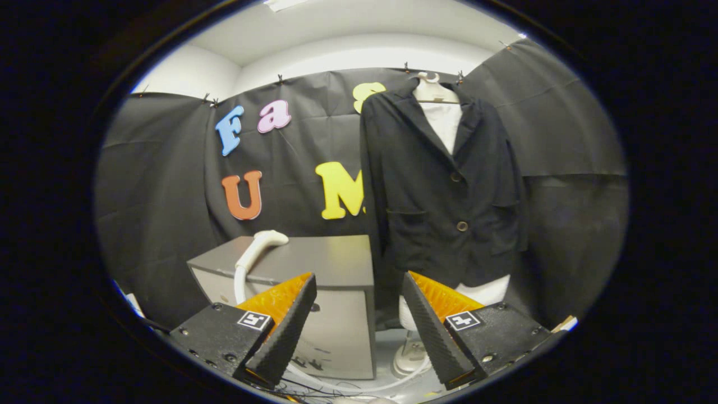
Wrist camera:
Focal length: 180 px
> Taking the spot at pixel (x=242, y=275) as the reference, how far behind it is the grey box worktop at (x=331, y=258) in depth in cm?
Around 13.4 cm, I think.
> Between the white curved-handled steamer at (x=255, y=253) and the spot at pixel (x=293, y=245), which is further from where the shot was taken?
It would be the spot at pixel (x=293, y=245).
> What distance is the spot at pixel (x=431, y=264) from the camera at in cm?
Estimated at 37.2 cm.
